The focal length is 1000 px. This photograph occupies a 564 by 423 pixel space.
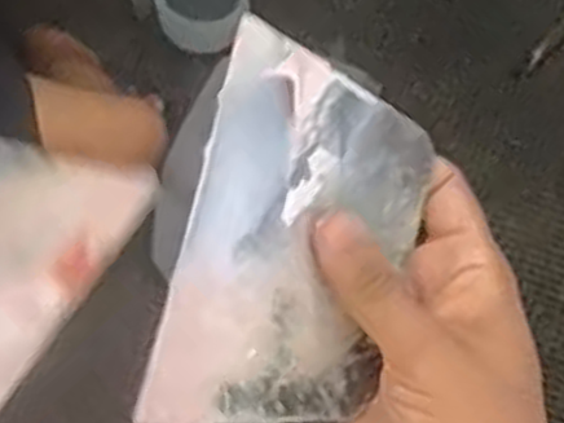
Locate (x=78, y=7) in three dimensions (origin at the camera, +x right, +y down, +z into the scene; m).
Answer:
(-0.305, -0.306, 1.475)

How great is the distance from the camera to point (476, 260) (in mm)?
388

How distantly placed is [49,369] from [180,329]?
1124mm

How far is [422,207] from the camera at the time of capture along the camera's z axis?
1.313ft

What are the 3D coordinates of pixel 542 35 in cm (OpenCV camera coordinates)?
(40.6, -27.7, 162.2)

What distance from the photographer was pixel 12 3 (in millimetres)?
1441

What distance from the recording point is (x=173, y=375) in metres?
0.347

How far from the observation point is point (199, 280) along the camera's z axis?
0.350 m

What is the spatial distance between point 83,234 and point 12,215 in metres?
0.034

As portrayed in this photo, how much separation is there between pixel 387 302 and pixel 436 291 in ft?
0.118

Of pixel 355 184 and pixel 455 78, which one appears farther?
pixel 455 78

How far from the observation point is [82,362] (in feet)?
4.668

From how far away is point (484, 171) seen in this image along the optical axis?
1.579m

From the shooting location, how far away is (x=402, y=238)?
0.398m

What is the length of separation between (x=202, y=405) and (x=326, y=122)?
0.370 ft

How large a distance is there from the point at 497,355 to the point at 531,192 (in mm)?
1251

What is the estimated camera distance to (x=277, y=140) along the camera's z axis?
14.33 inches

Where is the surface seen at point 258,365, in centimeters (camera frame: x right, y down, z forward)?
(-0.9, 5.6, 36.7)

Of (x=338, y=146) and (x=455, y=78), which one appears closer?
(x=338, y=146)

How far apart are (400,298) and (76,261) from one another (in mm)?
126
